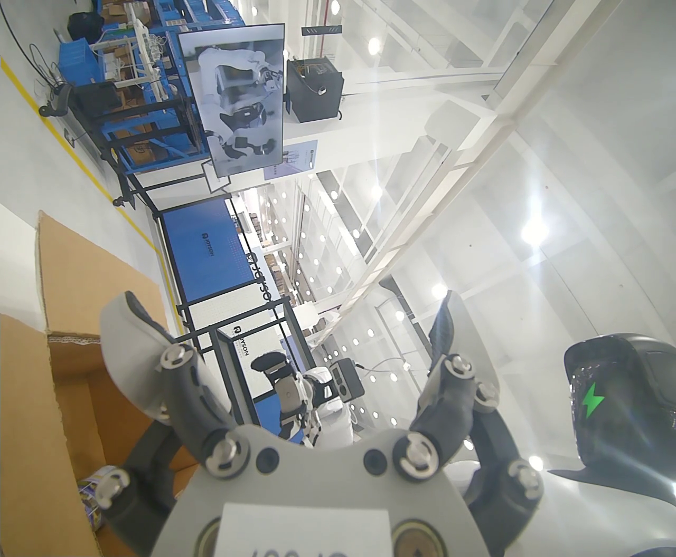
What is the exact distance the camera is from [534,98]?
3.552 metres

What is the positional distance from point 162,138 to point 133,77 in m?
0.586

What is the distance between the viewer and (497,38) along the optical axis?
10.640 feet

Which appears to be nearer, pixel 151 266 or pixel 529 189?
pixel 151 266

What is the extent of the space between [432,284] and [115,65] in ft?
19.317

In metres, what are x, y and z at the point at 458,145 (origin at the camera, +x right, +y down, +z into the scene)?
(2.163, -2.206, 3.931)

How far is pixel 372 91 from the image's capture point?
134.86 inches

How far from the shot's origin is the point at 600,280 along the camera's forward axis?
11.425ft

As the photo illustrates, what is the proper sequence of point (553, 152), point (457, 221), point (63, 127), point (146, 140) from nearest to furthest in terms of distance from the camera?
point (63, 127), point (146, 140), point (553, 152), point (457, 221)

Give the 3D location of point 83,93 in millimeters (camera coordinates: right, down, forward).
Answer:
(-1883, -1496, 1781)

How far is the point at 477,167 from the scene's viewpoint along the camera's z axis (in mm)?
4423

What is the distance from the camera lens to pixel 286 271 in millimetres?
6215

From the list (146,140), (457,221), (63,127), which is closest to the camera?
(63,127)

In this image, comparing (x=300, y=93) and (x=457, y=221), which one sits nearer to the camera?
(x=300, y=93)

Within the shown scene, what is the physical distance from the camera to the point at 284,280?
19.974ft

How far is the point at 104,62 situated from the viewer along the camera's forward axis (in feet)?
7.694

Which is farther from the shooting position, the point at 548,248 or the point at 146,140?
the point at 548,248

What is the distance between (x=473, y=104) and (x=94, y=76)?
181.13 inches

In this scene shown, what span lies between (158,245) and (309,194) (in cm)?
352.0

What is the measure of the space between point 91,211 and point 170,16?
3.359 m

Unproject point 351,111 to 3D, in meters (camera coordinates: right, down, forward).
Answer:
(0.414, -2.460, 3.533)

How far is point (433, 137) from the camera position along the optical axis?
4.165 meters

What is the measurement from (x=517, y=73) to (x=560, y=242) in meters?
2.567
